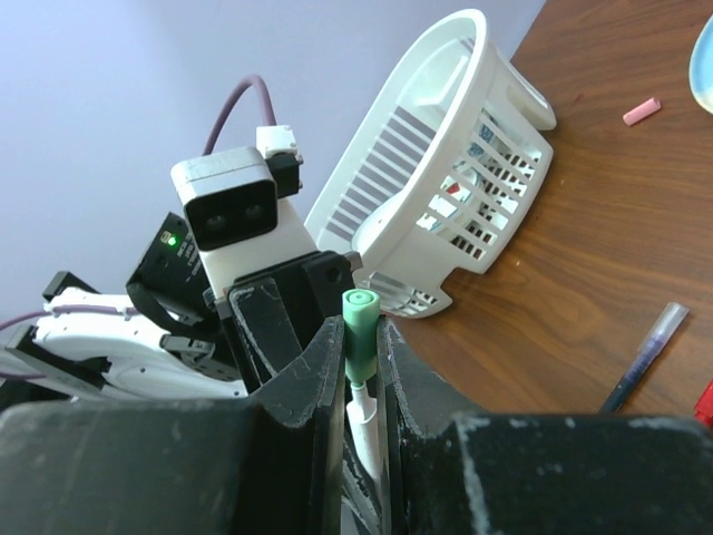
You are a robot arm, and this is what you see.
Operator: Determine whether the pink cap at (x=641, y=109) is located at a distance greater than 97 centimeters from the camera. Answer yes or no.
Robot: No
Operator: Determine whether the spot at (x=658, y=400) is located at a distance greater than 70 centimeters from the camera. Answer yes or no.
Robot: No
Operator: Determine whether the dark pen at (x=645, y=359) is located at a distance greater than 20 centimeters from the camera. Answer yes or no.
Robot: Yes
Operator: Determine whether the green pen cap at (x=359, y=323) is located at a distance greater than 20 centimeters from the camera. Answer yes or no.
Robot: No
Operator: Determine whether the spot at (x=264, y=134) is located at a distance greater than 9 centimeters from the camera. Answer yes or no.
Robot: Yes
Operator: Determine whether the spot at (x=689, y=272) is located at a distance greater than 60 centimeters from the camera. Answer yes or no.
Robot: No
